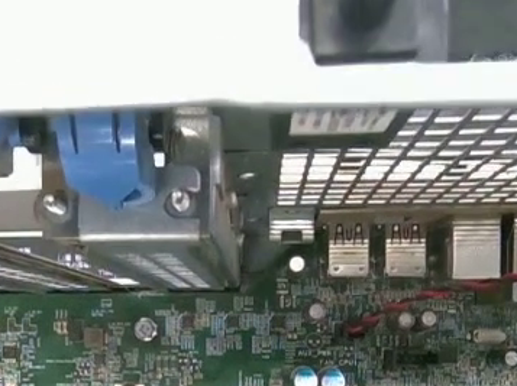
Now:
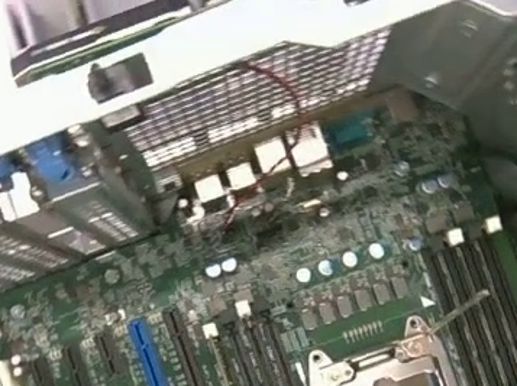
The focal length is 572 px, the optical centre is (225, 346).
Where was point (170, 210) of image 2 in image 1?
[270, 260]
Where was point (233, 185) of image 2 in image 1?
[389, 267]
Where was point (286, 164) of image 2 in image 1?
[495, 272]
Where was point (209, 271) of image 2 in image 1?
[299, 380]
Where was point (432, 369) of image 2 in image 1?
out of view
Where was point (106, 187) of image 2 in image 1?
[208, 242]
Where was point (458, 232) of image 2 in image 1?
out of view
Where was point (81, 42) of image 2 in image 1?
out of view
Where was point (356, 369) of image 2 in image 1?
out of view
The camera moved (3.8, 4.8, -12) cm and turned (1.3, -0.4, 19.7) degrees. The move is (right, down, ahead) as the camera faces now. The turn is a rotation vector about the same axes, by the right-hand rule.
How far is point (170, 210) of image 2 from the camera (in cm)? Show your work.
In image 1: (270, 260)
Lens distortion: small
Without the rotation = (270, 260) rotated by (-1.3, 0.4, -19.7) degrees = (244, 262)
Parallax in x = 244 - 170 = 74 px
Pixels from centre = 244 - 225 = 19 px
Depth = (focal length × move right - pixels from centre × move ahead) / parallax = (572 × 3.8 - 19 × (-12)) / 74 = (2173.6 - (-228)) / 74 = 2401.6 / 74 = 32.5 cm
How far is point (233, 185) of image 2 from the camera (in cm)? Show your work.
In image 1: (389, 267)
Lens distortion: small
Without the rotation = (389, 267) rotated by (-1.3, 0.4, -19.7) degrees = (359, 229)
Parallax in x = 359 - 233 = 126 px
Pixels from centre = 359 - 225 = 134 px
Depth = (focal length × move right - pixels from centre × move ahead) / parallax = (572 × 3.8 - 134 × (-12)) / 126 = (2173.6 - (-1608)) / 126 = 3781.6 / 126 = 30.0 cm
